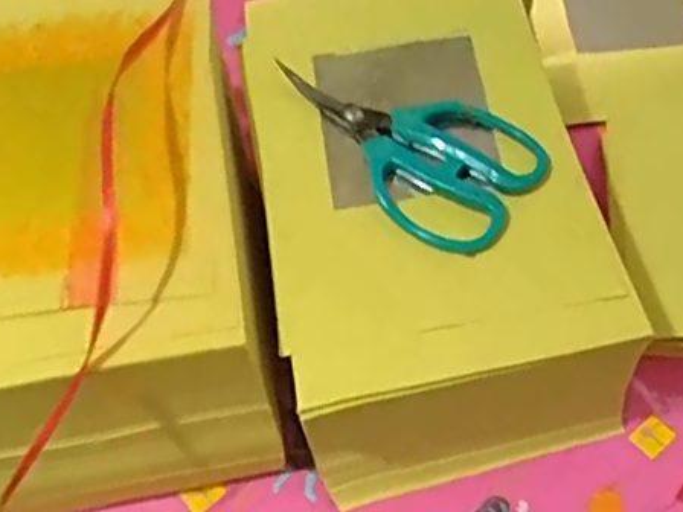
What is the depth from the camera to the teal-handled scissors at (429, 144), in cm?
44.8
